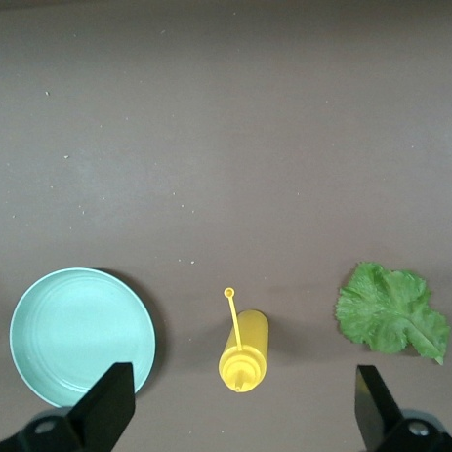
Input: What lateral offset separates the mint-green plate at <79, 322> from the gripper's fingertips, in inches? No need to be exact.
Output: Estimate: 10 inches to the left.
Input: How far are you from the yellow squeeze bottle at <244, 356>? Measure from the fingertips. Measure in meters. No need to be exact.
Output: Estimated at 0.21 meters.
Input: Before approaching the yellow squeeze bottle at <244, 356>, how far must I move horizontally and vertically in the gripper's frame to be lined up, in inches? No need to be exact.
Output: Move 1 inch to the left and 3 inches down.
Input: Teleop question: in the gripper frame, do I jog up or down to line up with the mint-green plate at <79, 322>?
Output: For pointing at the mint-green plate at <79, 322>, the required vertical shift in the end effector's frame is down.
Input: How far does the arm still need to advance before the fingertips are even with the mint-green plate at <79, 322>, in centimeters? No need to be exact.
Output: Around 35 centimeters to go.
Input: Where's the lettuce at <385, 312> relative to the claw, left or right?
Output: Hmm, right.
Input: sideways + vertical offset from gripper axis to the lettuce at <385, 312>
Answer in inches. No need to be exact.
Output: Aligning the claw with the lettuce at <385, 312> in the end effector's frame takes 6 inches to the right and 3 inches down.
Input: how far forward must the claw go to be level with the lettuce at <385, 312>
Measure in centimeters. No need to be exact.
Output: 32 centimeters from the fingertips.
